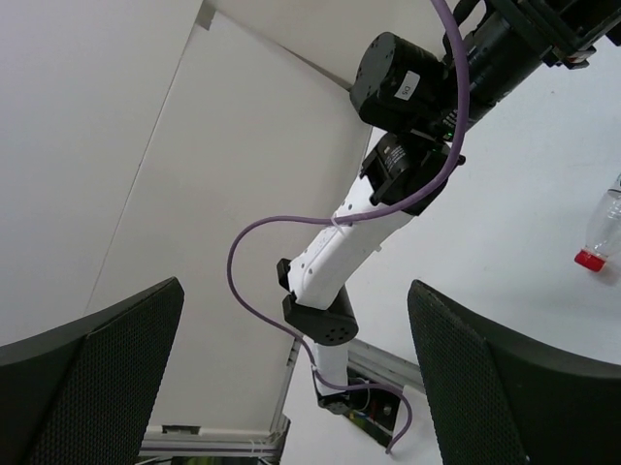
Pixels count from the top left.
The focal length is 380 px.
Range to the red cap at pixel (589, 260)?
It's roughly 49.9 cm from the lens.
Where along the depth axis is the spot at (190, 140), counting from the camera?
I'd say 91.4 cm.
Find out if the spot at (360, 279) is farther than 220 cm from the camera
No
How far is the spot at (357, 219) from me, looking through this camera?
It's 41.8 cm away.
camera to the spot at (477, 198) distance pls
72.3 cm, roughly.
